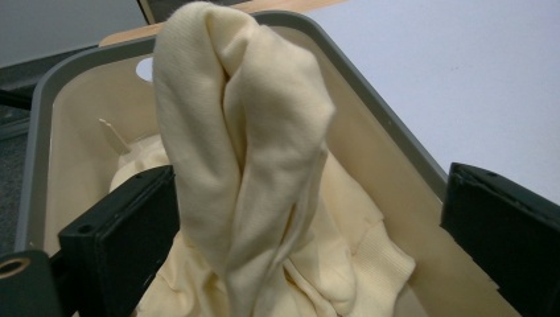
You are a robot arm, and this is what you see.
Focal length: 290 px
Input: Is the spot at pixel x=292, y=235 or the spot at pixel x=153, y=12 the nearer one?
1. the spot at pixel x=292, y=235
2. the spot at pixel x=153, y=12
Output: 1
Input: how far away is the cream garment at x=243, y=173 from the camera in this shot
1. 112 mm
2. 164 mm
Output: 1
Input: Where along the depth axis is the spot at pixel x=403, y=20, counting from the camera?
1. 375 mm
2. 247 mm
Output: 1
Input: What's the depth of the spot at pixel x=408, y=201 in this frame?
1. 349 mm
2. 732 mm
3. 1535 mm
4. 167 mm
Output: 4
